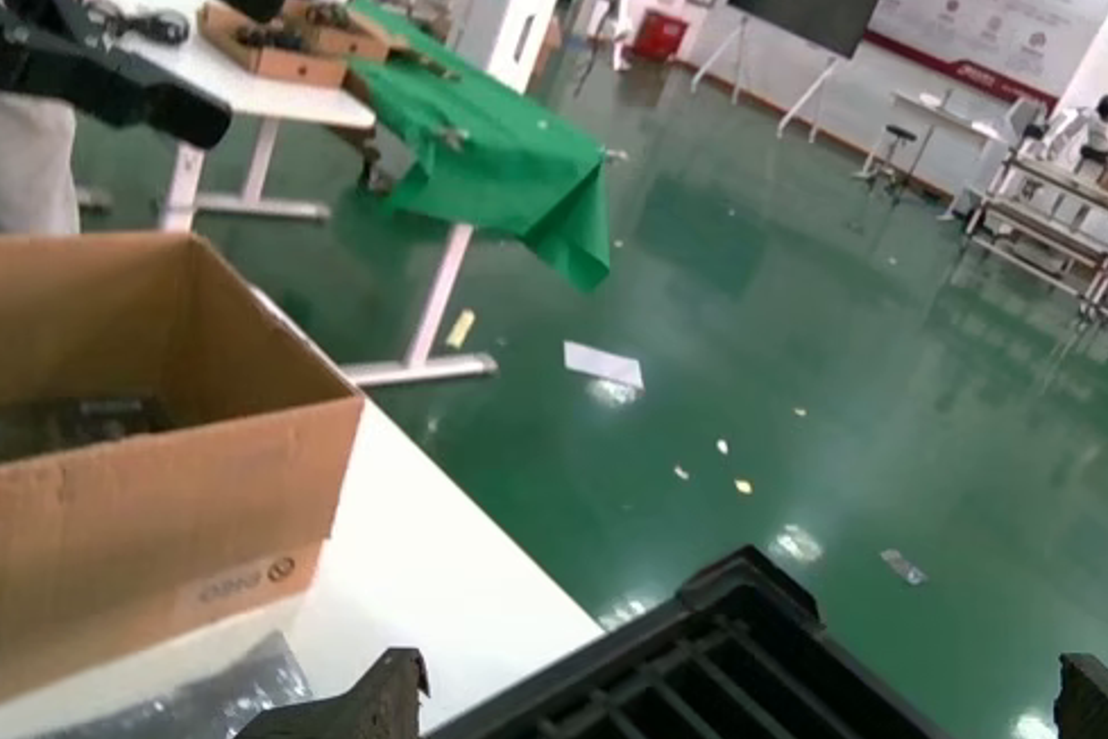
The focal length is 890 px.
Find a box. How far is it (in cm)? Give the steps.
Location: (270, 62)
Endpoints: (200, 21), (337, 86)
Apparent size = √((337 − 200)² + (86 − 21)²) = 152 px
Actual size ≈ 28.5 cm
Distance from the camera = focal length × actual size ÷ apparent size = 890 × 28.5 ÷ 152 = 166.9 cm
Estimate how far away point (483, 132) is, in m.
1.920
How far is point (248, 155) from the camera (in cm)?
319.1
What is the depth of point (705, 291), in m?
3.795
